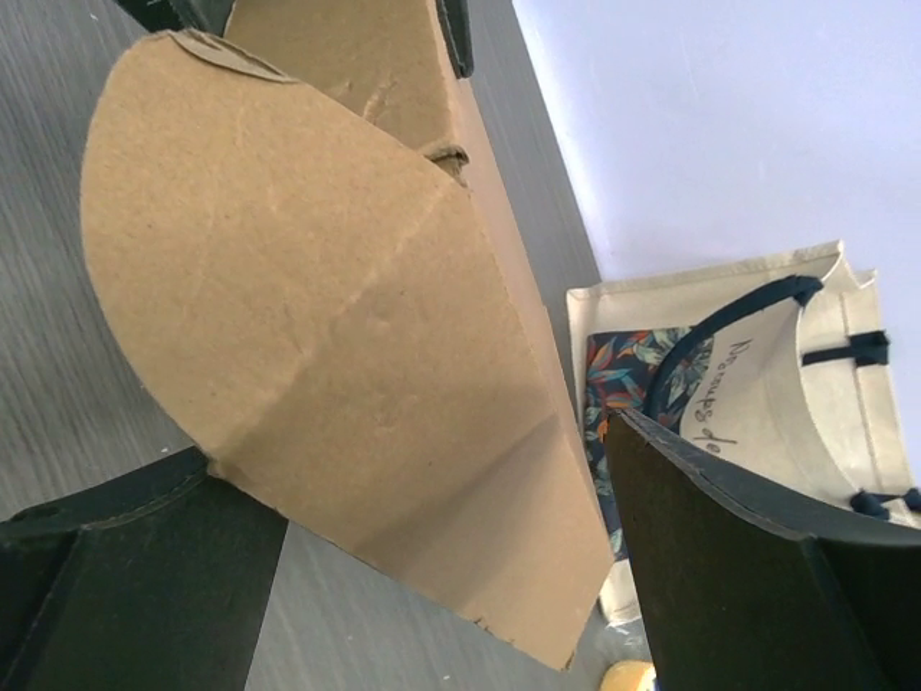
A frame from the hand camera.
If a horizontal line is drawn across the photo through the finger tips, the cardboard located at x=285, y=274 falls above it.
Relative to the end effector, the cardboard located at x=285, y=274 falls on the left.
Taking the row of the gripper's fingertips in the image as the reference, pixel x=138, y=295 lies above it.
